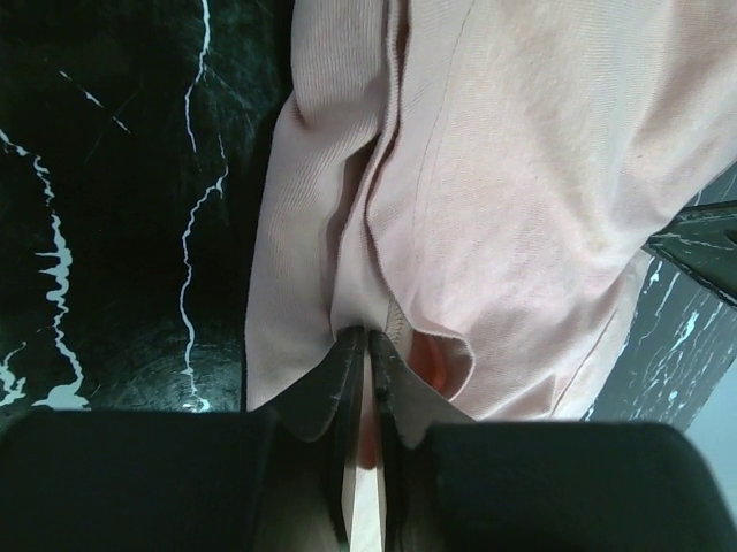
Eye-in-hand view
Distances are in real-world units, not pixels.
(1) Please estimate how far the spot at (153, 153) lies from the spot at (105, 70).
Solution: around 1.7 cm
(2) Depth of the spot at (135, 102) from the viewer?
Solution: around 8.7 cm
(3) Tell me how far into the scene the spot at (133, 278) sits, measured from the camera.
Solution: around 10.4 cm
